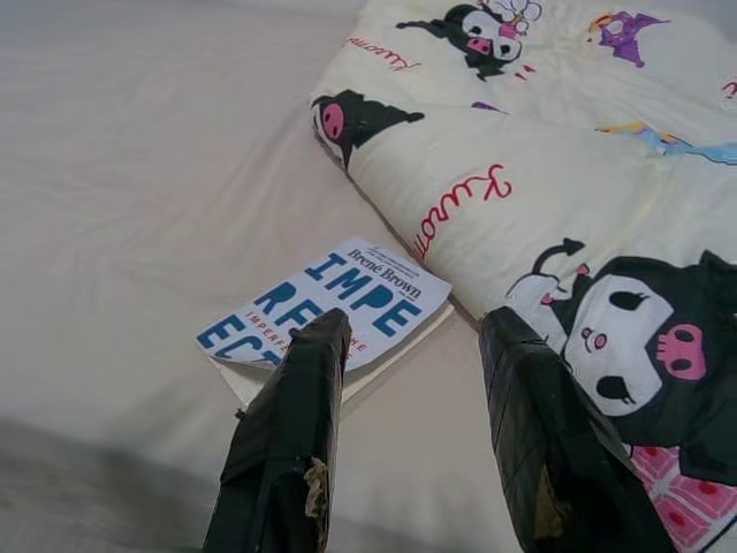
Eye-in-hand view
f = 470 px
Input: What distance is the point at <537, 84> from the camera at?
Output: About 27.3 inches from the camera.
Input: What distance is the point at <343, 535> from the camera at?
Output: About 13.9 inches from the camera.
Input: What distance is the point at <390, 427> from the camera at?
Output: About 15.1 inches from the camera.
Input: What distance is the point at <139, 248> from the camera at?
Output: About 20.2 inches from the camera.
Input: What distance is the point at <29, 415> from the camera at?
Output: About 15.7 inches from the camera.
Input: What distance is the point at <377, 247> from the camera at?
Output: About 19.8 inches from the camera.
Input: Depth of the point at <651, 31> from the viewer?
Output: Roughly 29.5 inches from the viewpoint.
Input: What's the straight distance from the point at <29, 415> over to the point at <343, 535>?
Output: Just about 11.1 inches.
